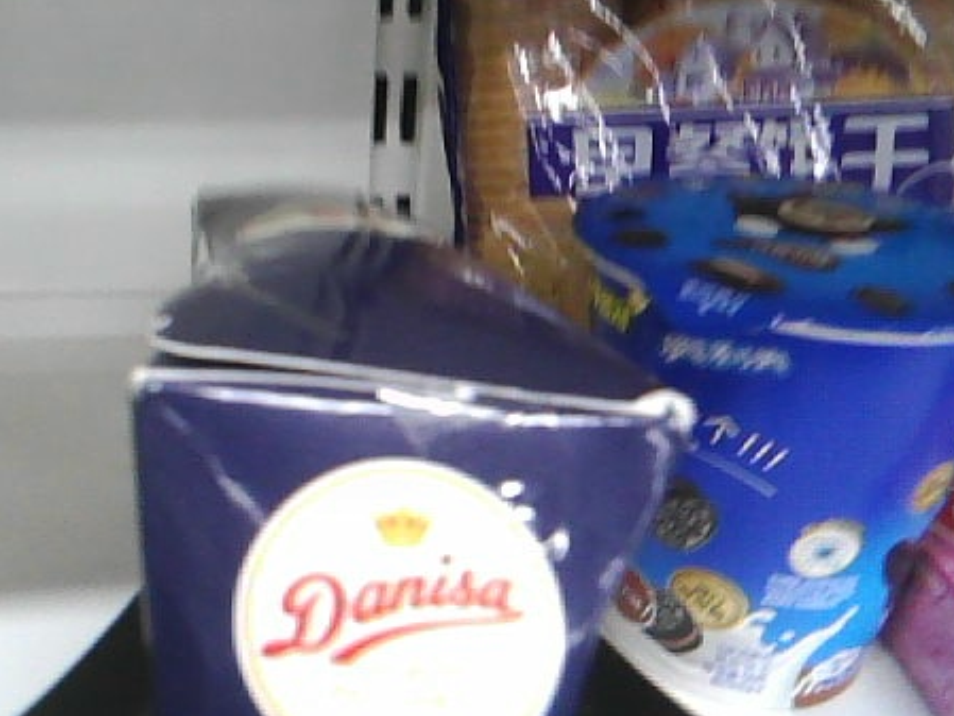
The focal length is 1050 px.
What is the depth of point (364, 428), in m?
0.069
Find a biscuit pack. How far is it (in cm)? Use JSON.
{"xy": [644, 24], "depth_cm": 32.2}
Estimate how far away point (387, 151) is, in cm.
42.3
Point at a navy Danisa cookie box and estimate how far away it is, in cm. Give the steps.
Position in the image: (404, 479)
Endpoints: (145, 558), (623, 558)
Size in pixels = 623 - 145 = 478 px
True size: about 3.3 cm
Distance = focal length * true size / size in pixels = 1050 * 3.3 / 478 = 7.2 cm
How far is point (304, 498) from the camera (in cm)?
6.8
